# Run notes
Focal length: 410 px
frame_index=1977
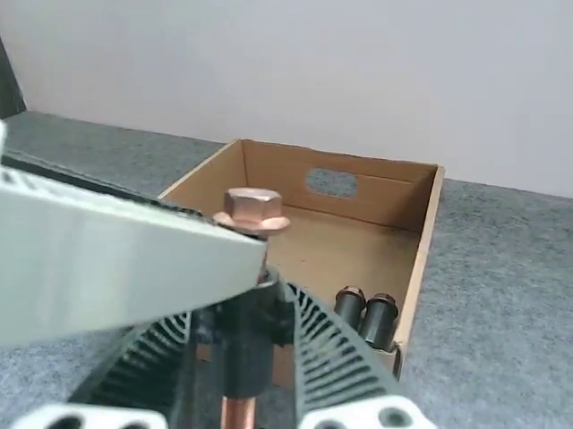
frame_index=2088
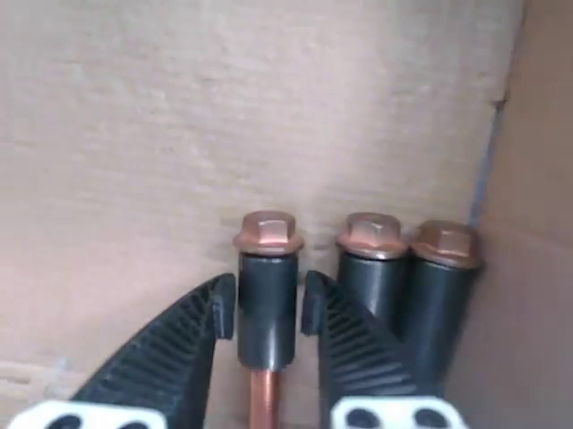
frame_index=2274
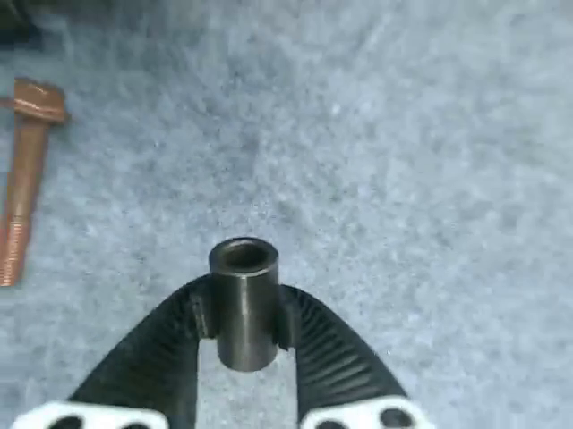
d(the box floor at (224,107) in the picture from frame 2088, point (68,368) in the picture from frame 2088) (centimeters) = 12
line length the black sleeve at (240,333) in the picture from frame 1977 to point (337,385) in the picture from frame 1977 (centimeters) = 4
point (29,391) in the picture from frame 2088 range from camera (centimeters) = 16
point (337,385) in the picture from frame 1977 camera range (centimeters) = 8
